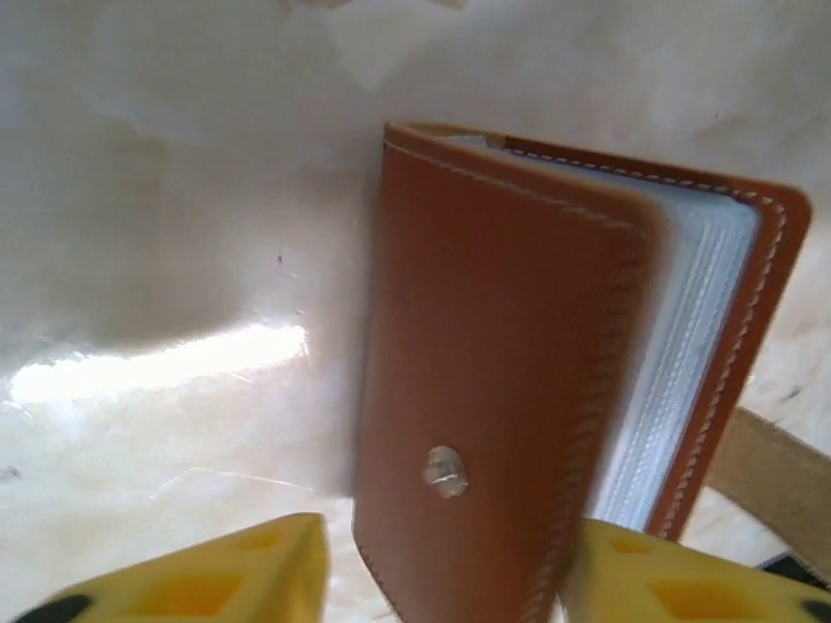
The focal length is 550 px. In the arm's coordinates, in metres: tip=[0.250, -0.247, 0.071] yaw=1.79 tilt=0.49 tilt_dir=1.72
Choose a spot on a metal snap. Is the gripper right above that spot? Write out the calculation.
Metal snap: pixel (445, 472)
Where the gripper would land: (337, 383)
Gap right in the image ≈ 0.006 m
Gap up in the image ≈ 0.004 m
Image right, in the arm's axes = (cos(yaw), sin(yaw)) = (cos(1.79), sin(1.79)) = (-0.217, 0.976)
Image up, in the arm's axes = (-sin(yaw), cos(yaw)) = (-0.976, -0.217)
Move = gap right × image right + gap up × image up = 0.006 × (-0.217, 0.976) + 0.004 × (-0.976, -0.217) = (-0.005, 0.005) m
New position = tip + move = (0.250, -0.247) + (-0.005, 0.005) = (0.245, -0.242) m
Distance to move = √((-0.005)² + 0.005²) = 0.007 m
Lined up (within 0.02 m)? 0.007 < 0.02, so yes
